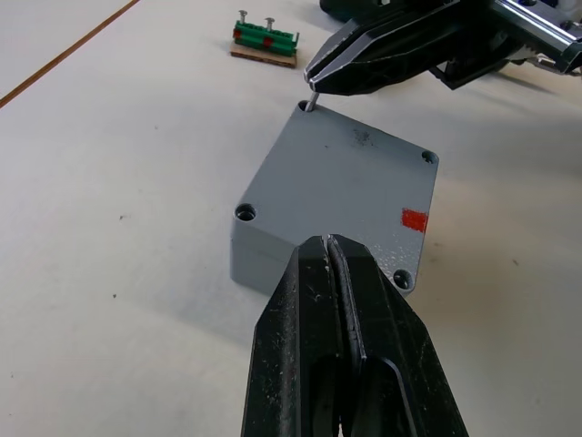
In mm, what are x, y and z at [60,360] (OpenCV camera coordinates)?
(-93, 57, 140)

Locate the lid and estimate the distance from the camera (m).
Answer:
[345,177], 0.152 m

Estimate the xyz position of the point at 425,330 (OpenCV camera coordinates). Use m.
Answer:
(0.024, 0.021, 0.065)

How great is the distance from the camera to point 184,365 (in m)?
0.148

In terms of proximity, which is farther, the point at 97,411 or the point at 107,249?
the point at 107,249

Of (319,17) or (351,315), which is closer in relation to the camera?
(351,315)

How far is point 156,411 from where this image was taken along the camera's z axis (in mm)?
138

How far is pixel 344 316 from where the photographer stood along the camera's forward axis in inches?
2.59

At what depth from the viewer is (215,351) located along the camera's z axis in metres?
0.153

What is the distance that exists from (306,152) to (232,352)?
0.092 m

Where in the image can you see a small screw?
(311,98)

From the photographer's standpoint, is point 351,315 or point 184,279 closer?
point 351,315

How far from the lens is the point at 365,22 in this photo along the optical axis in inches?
5.97

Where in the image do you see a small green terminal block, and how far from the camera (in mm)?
(265,42), 263 mm

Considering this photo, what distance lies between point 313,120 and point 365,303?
0.379 ft

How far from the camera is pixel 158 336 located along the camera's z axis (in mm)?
152

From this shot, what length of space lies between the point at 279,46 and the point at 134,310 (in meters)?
0.208

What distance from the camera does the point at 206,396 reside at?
0.144 metres

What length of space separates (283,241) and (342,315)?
0.067 meters

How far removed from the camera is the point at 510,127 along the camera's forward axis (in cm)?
28.4
